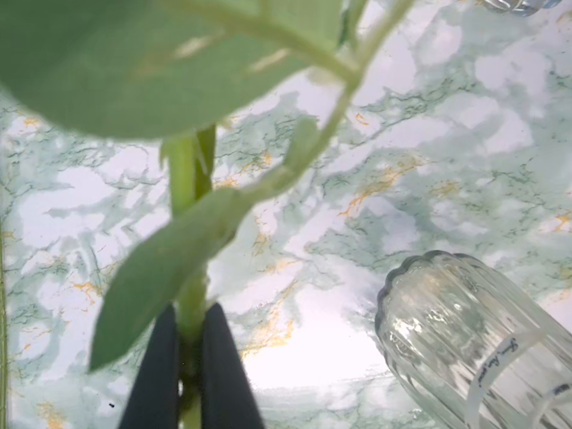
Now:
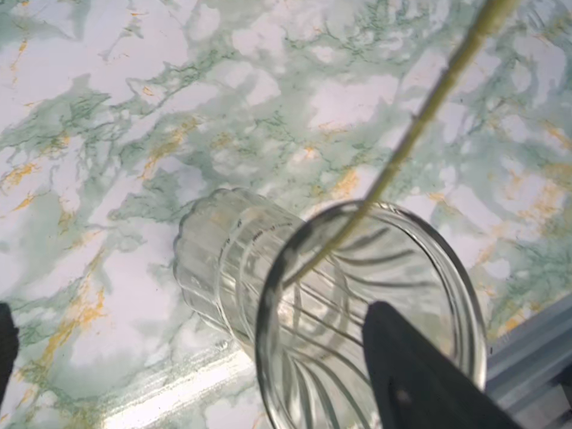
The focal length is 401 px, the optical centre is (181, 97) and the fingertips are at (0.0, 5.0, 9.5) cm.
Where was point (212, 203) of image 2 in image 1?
[434, 268]
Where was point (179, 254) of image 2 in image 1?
[385, 312]
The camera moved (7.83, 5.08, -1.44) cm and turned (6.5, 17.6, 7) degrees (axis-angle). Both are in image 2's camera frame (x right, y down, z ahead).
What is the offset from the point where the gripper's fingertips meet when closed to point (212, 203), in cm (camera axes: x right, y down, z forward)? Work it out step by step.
Match in image 1: (434, 268)
Lens distortion: small
Corrected for the turn = (434, 268) rotated by (-6.5, -17.6, -7) degrees = (312, 274)
Disparity in x = 312 - 212 = 100 px
Pixels from centre = 312 - 181 = 131 px
Depth = (focal length × move right - pixels from centre × move ahead) / disparity = (401 × 7.83 - 131 × (-1.44)) / 100 = (3139.83 - (-188.64)) / 100 = 3328.47 / 100 = 33.3 cm
Right of the camera ≈ 2.5 cm
Down from the camera ≈ 8.2 cm
Offset = (right, down, depth) - fingertips = (2.5, 8.2, 33.3) - (0.0, 5.0, 9.5) = (2.5, 3.2, 23.8) cm
Would the fingertips close on that exact spot? no
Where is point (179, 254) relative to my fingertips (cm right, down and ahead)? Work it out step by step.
Match in image 1: (385, 312)
Lens distortion: small
Corrected for the turn = (385, 312) rotated by (-6.5, -17.6, -7) degrees = (280, 328)
Disparity in x = 280 - 179 = 101 px
Pixels from centre = 280 - 181 = 99 px
Depth = (focal length × move right - pixels from centre × move ahead) / disparity = (401 × 7.83 - 99 × (-1.44)) / 101 = (3139.83 - (-142.56)) / 101 = 3282.39 / 101 = 32.5 cm
Right of the camera ≈ -0.2 cm
Down from the camera ≈ 11.9 cm
Offset = (right, down, depth) - fingertips = (-0.2, 11.9, 32.5) - (0.0, 5.0, 9.5) = (-0.2, 6.9, 23.0) cm
Would the fingertips close on that exact spot? no
